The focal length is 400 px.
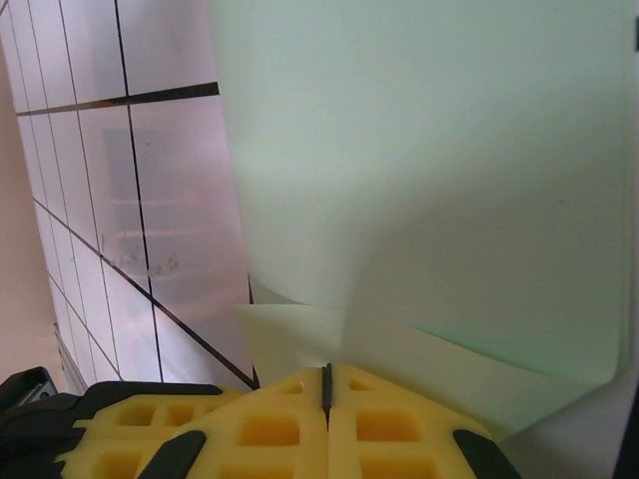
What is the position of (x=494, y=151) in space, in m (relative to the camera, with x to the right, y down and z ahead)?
(0.028, -0.015, 0.063)

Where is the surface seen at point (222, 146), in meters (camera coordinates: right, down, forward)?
(-0.031, -0.031, 0.126)

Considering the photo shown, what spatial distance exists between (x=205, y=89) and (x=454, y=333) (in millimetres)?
106

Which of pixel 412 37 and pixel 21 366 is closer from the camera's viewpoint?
pixel 412 37

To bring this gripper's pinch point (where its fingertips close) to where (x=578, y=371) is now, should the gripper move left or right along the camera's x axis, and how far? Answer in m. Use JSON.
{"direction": "right", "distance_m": 0.038}

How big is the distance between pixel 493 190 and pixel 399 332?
36 millimetres

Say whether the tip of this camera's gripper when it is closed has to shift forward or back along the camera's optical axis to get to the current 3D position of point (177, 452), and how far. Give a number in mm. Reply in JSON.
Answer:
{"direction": "back", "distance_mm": 34}

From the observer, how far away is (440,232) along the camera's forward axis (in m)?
0.073

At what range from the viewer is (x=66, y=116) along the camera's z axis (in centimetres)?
27.9

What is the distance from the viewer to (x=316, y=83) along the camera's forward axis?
9.0 centimetres

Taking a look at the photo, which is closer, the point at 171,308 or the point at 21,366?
the point at 171,308

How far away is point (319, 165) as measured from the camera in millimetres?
94

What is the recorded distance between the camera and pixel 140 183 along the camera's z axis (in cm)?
18.9

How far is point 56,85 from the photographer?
28.4 cm

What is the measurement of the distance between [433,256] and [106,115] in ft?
0.671

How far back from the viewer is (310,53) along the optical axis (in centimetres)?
8.9

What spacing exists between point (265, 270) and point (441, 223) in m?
0.063

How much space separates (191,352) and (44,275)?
498mm

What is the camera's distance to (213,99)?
0.125m

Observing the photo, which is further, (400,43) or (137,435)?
(137,435)

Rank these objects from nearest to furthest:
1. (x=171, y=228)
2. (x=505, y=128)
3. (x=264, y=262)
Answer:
(x=505, y=128) < (x=264, y=262) < (x=171, y=228)

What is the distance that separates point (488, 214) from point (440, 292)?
0.018 metres

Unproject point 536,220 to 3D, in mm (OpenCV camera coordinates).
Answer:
(34, -4, 60)

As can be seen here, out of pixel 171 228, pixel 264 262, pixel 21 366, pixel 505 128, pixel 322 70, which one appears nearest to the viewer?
pixel 505 128

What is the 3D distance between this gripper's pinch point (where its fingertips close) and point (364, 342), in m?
0.014

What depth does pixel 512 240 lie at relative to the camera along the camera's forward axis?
0.209 ft

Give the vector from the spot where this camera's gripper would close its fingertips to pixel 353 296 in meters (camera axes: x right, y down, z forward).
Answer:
(0.006, -0.022, 0.001)
